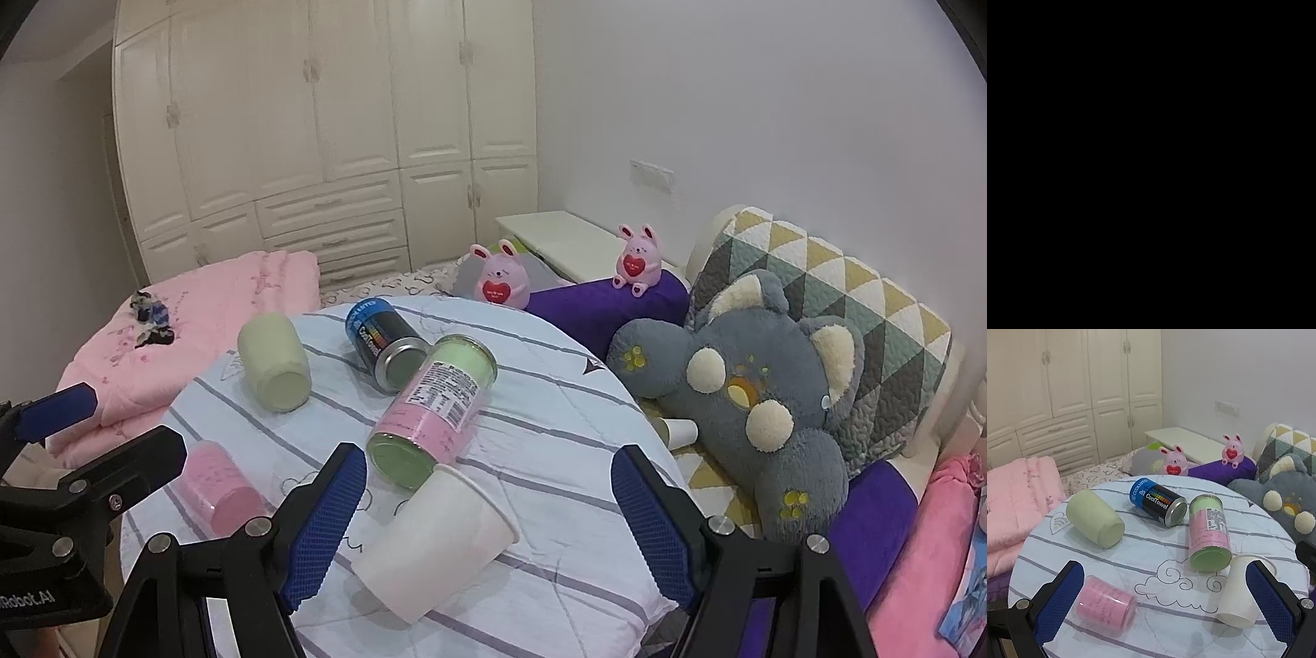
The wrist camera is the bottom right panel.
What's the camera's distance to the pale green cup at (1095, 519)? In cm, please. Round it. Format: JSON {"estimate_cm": 32}
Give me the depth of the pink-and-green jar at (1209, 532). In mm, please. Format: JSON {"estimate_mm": 272}
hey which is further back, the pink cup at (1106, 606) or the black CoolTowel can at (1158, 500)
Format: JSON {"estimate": "black CoolTowel can"}
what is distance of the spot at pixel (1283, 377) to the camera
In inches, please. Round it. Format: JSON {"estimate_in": 31}
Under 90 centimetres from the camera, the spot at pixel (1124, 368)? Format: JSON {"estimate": false}
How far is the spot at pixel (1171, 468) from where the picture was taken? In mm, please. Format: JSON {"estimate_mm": 746}
